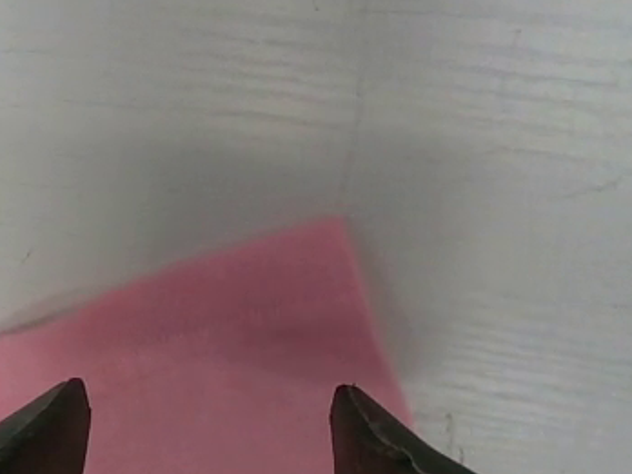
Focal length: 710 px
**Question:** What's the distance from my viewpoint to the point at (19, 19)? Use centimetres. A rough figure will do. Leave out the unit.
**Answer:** 16

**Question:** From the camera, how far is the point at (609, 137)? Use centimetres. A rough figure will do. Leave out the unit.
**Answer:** 16

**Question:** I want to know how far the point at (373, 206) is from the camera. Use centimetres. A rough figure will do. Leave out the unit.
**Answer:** 17

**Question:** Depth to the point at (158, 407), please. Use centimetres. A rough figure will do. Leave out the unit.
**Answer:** 18

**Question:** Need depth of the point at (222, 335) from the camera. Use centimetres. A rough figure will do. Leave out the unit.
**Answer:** 17

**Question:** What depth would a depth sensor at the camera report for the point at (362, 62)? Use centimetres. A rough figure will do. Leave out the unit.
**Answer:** 16

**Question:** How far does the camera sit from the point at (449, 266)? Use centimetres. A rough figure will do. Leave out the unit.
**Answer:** 17

